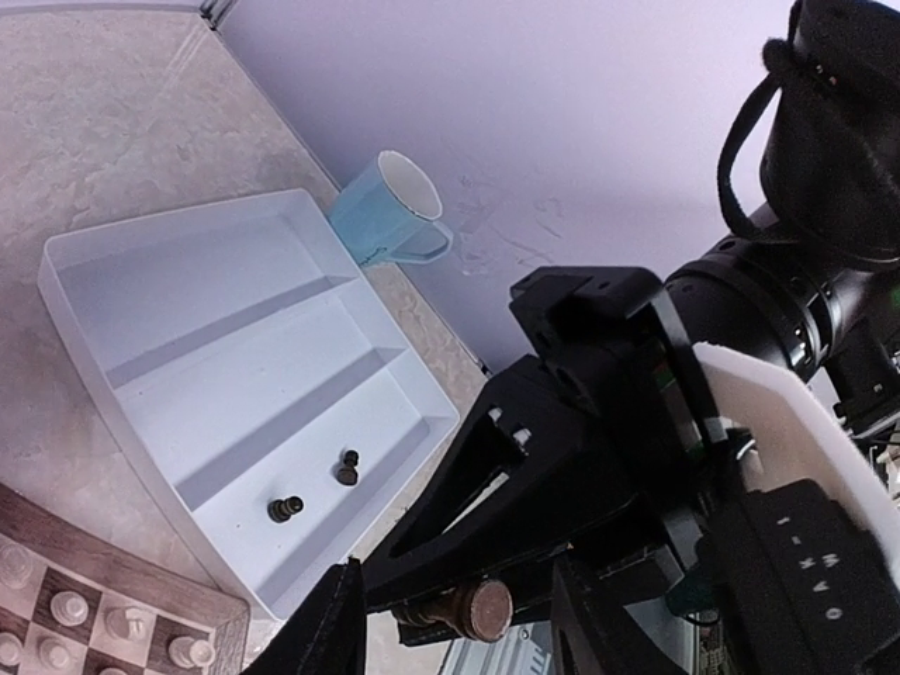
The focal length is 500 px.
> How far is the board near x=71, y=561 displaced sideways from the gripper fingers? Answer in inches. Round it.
Estimate: 7 in left.
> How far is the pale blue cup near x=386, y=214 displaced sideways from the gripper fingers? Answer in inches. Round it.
Estimate: 2 in left.
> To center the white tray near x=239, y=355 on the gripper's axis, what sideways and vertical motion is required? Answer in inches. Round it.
The gripper should go 6 in left and 3 in down.
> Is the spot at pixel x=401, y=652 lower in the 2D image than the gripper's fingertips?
Yes.
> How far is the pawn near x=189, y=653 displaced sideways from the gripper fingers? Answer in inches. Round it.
Estimate: 5 in left.
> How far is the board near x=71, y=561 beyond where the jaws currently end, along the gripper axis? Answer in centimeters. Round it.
5 cm along the approach axis.
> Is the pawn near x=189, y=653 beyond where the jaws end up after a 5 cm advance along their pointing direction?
no
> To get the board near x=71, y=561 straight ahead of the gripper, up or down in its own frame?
In the end effector's frame, pointing straight at the board near x=71, y=561 requires the gripper to move down.
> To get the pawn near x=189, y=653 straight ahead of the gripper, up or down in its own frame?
In the gripper's frame, pointing straight at the pawn near x=189, y=653 requires the gripper to move down.
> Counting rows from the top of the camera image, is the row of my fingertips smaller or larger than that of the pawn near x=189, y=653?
The row number is smaller for the fingertips.
